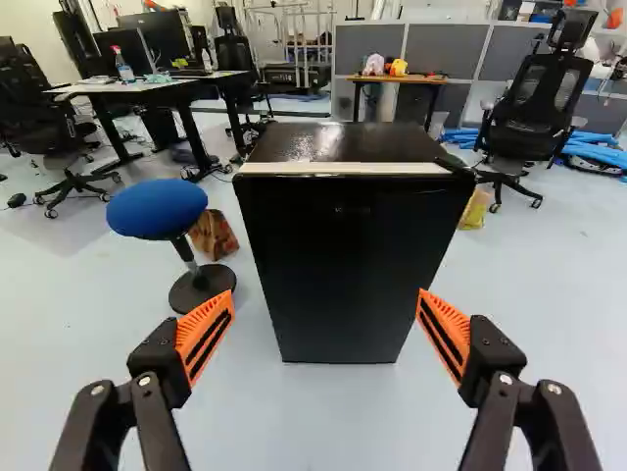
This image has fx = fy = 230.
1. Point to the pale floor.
<295, 421>
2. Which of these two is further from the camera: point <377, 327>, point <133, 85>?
Point <133, 85>.
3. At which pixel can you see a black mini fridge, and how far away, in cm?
<337, 270>, 58.5 centimeters
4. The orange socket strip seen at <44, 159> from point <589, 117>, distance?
Can't see any orange socket strip.
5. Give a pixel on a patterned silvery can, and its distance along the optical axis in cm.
Not in the image.
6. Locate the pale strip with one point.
<343, 169>
